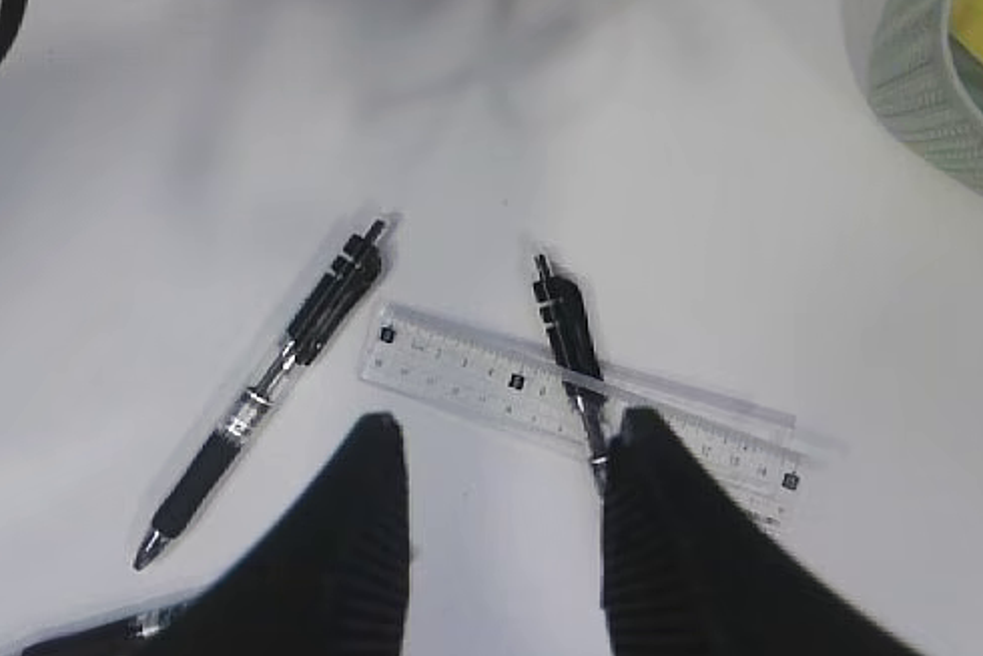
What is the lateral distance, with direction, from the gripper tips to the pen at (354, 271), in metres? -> 0.049 metres to the left
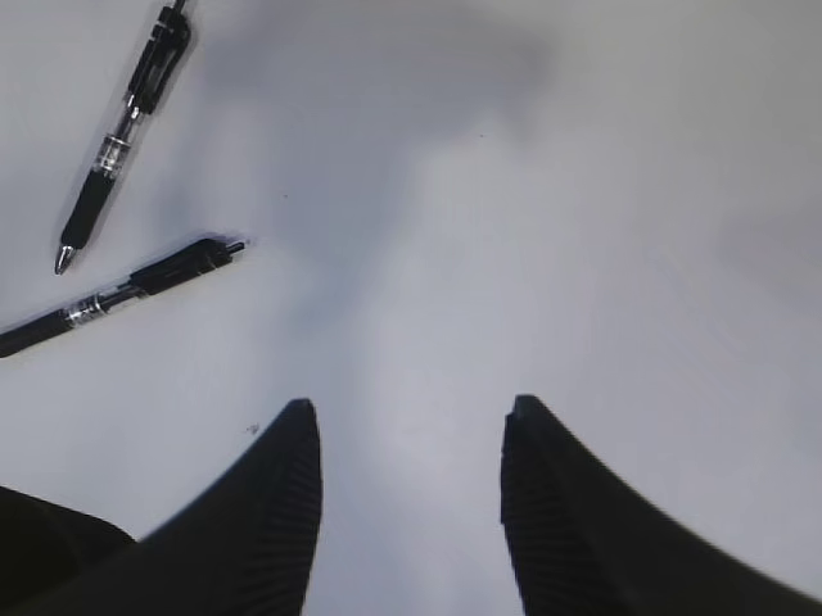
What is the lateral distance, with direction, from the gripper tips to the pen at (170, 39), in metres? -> 0.107 metres to the left
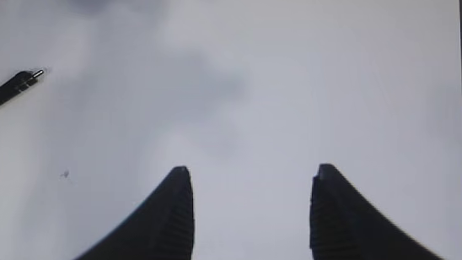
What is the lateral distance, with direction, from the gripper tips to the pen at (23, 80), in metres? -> 0.200 metres to the left
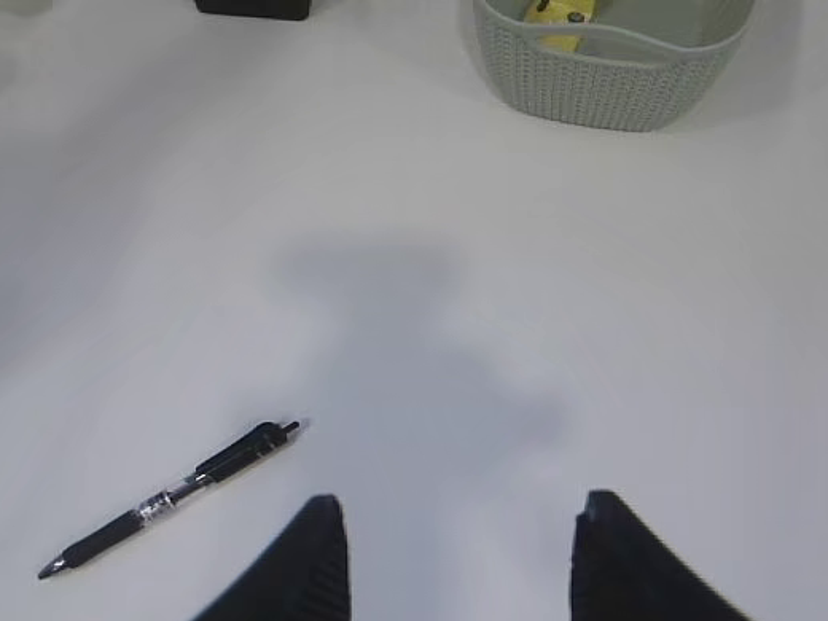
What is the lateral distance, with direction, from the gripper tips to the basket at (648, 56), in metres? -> 0.105 metres to the right
